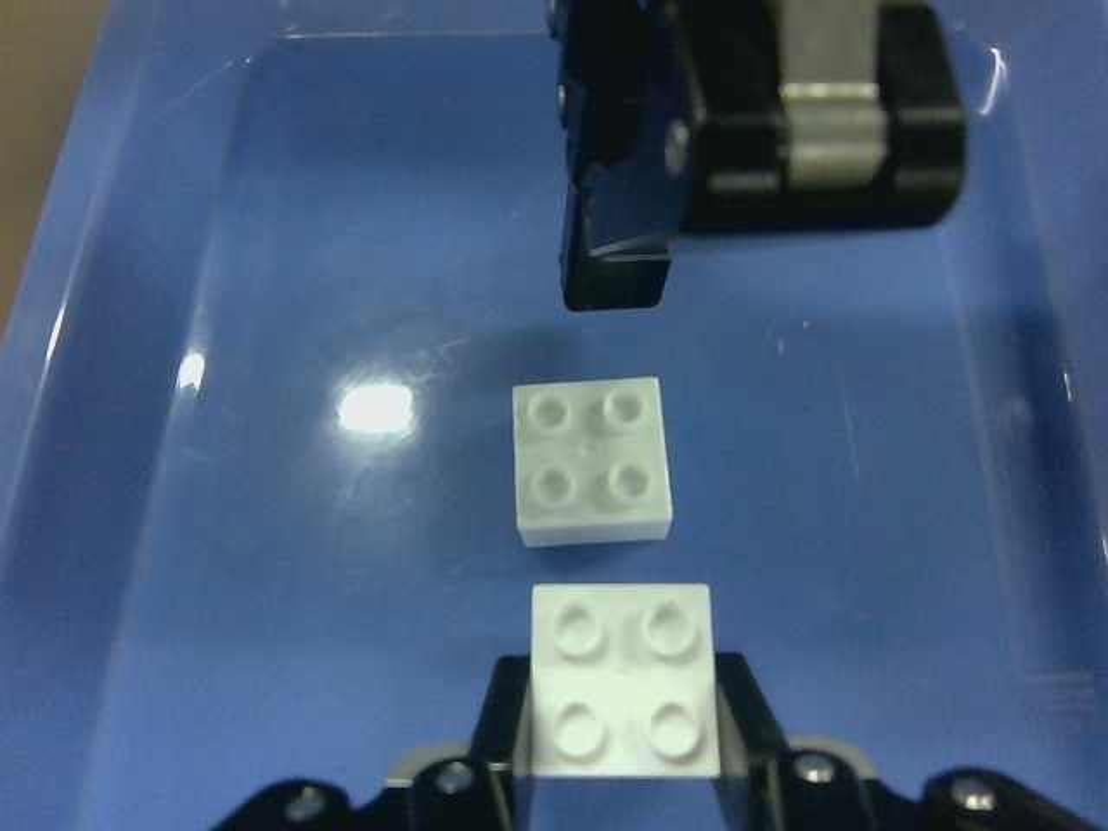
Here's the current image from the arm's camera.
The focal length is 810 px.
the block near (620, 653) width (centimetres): 3.2
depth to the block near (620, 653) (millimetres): 142
